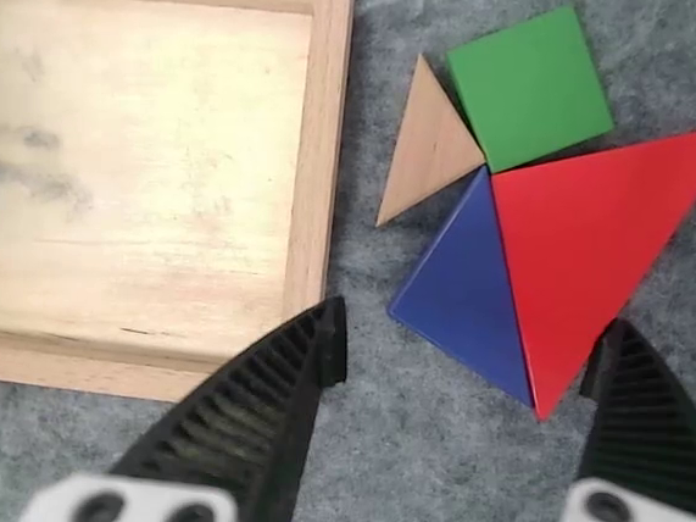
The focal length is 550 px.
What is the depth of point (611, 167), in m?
0.148
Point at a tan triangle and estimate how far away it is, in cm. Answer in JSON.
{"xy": [438, 150], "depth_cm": 15.1}
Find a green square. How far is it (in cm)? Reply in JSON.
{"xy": [527, 82], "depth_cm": 14.8}
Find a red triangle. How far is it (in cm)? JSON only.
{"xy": [586, 222], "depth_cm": 14.8}
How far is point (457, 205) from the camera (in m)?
0.150
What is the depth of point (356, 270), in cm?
16.0
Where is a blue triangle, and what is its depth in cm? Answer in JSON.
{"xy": [454, 299], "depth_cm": 14.9}
